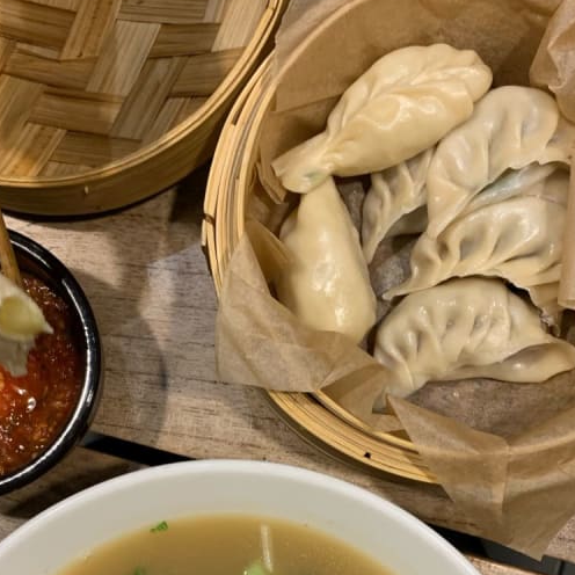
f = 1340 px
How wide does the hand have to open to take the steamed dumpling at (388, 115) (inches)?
1.2 inches
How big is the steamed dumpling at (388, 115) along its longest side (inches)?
3.0 inches
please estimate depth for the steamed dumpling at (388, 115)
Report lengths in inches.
17.5 inches
